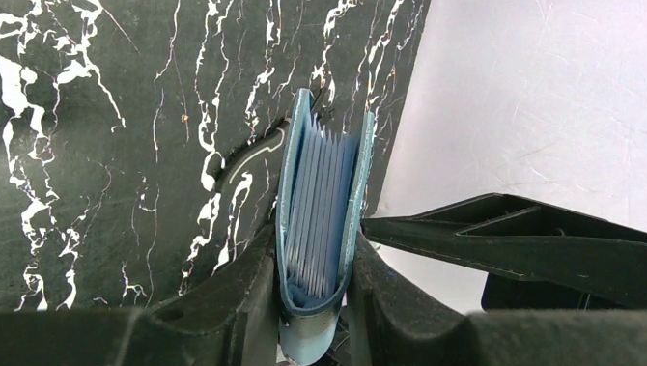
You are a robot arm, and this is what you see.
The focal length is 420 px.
**What is the distance between the camera and the surface at (340, 108)?
A: 18.0 centimeters B: 10.8 centimeters C: 49.8 centimeters D: 29.9 centimeters**
C: 49.8 centimeters

**Let me know the depth of the surface at (200, 71).
A: 31.2 centimeters B: 7.9 centimeters C: 15.7 centimeters**
A: 31.2 centimeters

**what is distance of the table seen at (63, 98) to the camera
A: 23.8 centimeters B: 12.3 centimeters**
A: 23.8 centimeters

**what is distance of the surface at (53, 98) to the camera
A: 46.5 centimeters B: 23.4 centimeters C: 92.5 centimeters D: 184.0 centimeters**
B: 23.4 centimeters

